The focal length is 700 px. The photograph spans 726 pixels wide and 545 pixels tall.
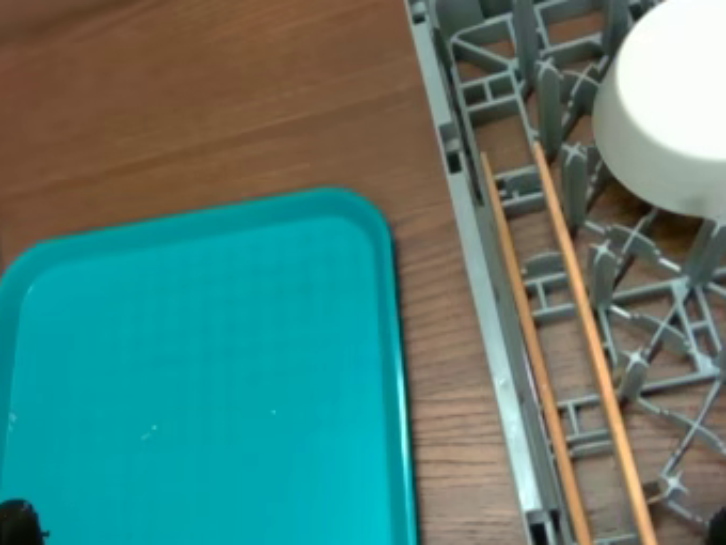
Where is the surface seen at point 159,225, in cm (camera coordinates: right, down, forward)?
(-14.5, -3.3, 49.6)

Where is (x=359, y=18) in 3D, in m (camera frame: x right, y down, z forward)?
(-0.002, -0.191, 0.524)

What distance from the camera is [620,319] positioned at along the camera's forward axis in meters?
0.384

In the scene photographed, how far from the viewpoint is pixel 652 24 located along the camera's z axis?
13.60 inches

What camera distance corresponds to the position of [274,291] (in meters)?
0.464

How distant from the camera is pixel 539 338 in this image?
40.0 centimetres

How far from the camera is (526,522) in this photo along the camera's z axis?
279 millimetres

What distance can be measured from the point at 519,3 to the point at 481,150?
93 mm

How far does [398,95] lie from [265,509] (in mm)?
290

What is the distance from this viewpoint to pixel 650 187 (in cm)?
35.1

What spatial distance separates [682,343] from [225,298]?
285mm

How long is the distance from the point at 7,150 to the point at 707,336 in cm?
55.0

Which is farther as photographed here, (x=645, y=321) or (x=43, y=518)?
(x=43, y=518)

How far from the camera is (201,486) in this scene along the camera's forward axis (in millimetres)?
430

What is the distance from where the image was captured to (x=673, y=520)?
0.346 m

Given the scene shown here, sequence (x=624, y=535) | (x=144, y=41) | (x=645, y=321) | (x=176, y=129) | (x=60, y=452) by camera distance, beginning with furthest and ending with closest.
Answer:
(x=144, y=41), (x=176, y=129), (x=60, y=452), (x=645, y=321), (x=624, y=535)

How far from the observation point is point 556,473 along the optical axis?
1.172 ft

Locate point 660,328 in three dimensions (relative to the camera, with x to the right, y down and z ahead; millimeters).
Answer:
(159, 30, 366)

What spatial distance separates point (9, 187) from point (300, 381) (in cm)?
31.8

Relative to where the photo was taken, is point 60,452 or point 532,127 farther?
point 60,452

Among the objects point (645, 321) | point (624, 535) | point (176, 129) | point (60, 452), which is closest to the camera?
point (624, 535)

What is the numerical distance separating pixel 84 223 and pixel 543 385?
366 mm

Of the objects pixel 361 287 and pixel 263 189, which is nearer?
pixel 361 287
